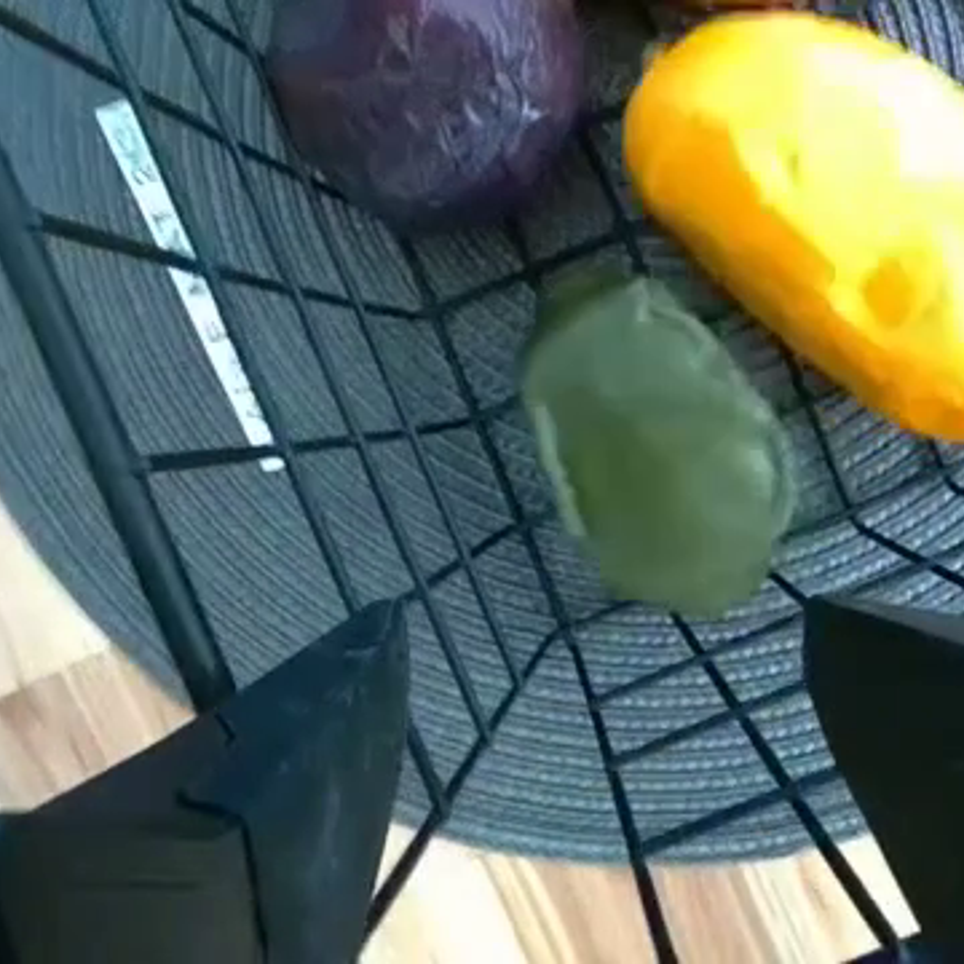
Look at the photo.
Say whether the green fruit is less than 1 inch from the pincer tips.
No.

